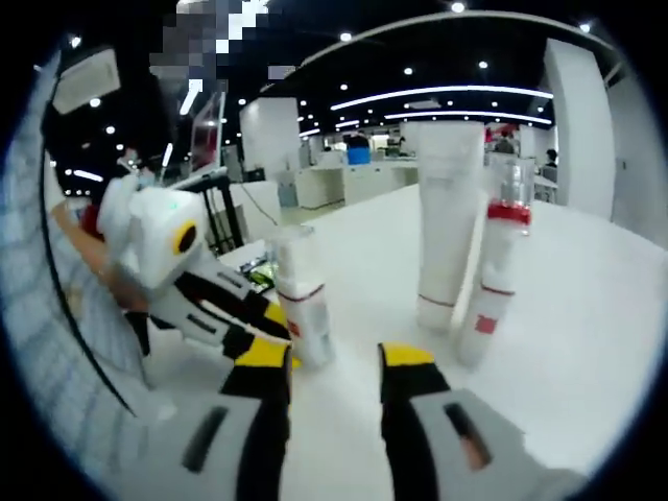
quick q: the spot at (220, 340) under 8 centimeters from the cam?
No.

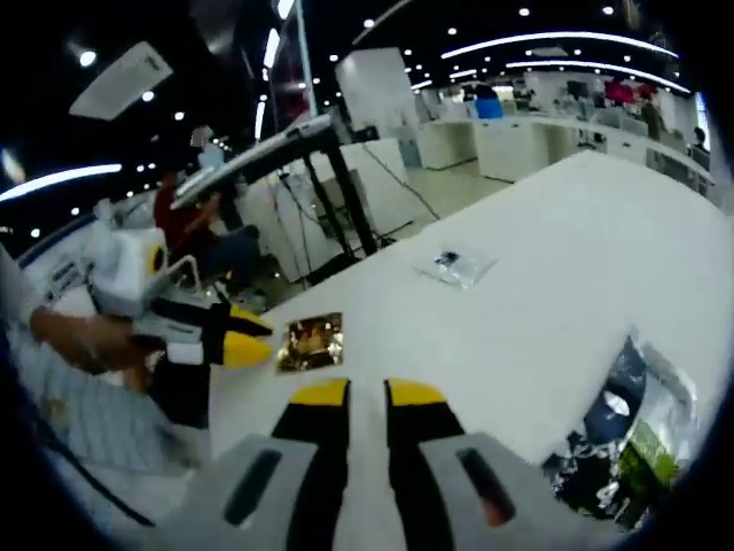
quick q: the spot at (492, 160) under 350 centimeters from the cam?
Yes.

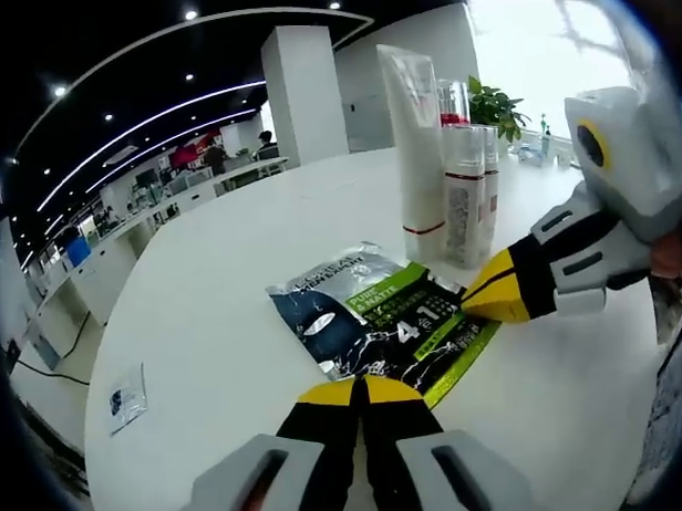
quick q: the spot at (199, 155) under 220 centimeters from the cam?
No.

